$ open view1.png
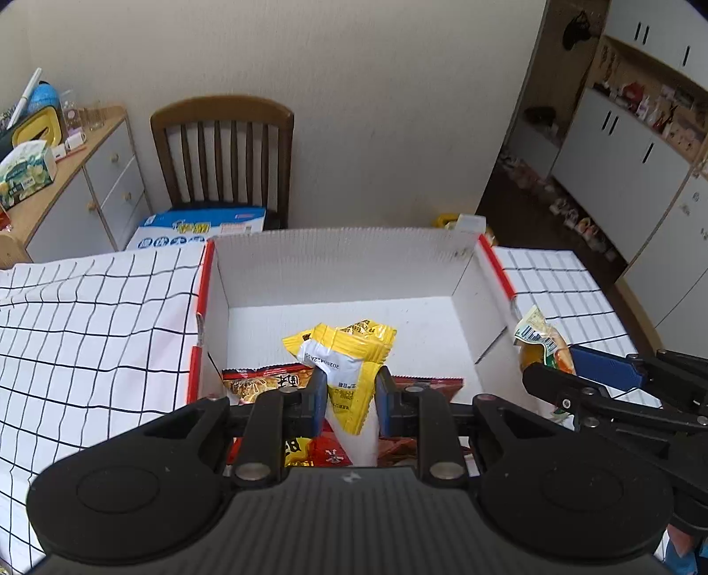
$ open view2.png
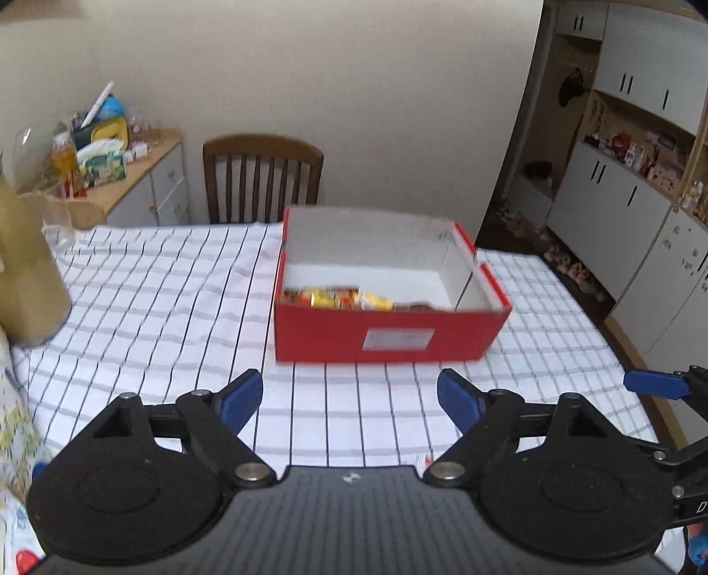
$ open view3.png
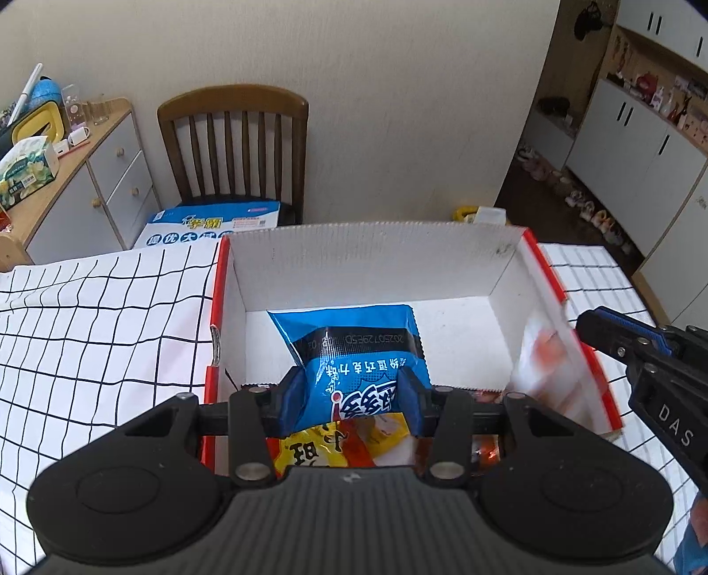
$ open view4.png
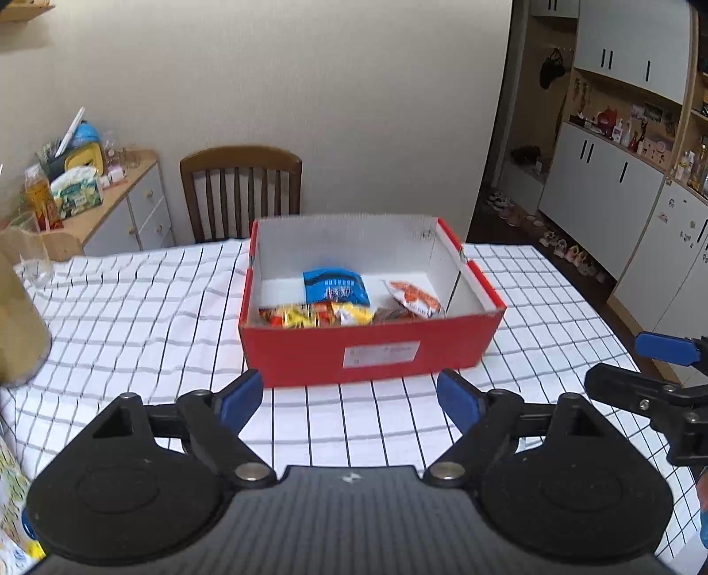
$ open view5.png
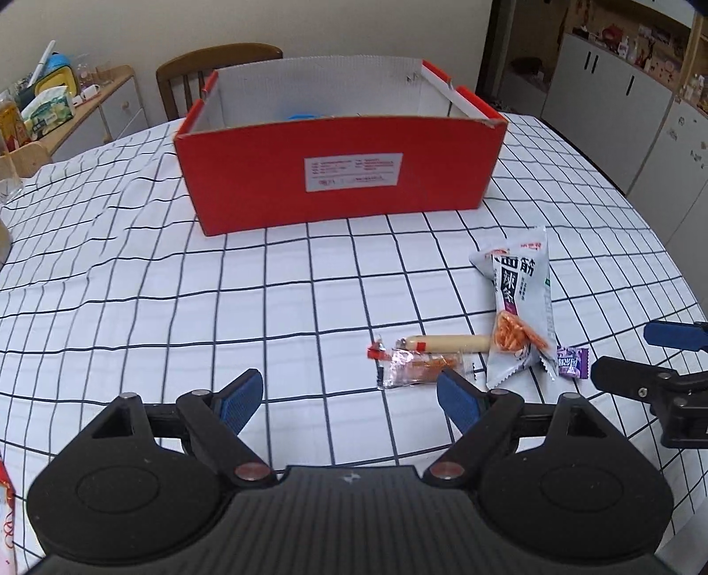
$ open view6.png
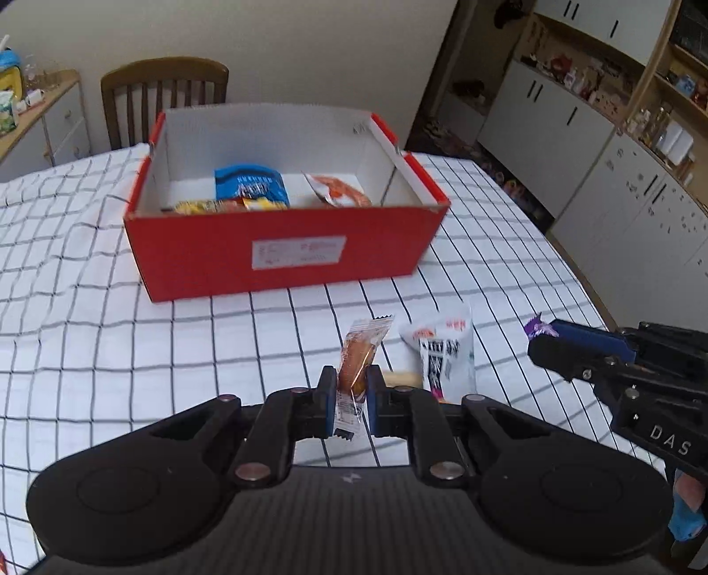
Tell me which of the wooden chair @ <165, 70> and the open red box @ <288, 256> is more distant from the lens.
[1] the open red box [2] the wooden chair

[2] the wooden chair

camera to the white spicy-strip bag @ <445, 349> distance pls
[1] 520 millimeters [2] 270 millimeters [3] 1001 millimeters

[2] 270 millimeters

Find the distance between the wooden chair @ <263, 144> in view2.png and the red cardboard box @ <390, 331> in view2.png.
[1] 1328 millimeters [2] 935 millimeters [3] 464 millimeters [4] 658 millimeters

[2] 935 millimeters

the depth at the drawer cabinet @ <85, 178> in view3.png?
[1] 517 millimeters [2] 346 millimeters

[1] 517 millimeters

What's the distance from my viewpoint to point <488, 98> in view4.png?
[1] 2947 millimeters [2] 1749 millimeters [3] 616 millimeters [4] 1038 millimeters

[4] 1038 millimeters

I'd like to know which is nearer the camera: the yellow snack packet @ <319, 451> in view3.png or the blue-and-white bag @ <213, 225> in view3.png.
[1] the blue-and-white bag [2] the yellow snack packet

[2] the yellow snack packet

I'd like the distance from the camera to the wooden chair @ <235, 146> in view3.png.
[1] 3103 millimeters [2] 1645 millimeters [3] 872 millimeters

[3] 872 millimeters

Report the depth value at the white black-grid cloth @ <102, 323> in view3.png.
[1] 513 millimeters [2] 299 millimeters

[2] 299 millimeters

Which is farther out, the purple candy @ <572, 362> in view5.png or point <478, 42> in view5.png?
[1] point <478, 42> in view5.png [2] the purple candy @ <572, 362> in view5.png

[1] point <478, 42> in view5.png

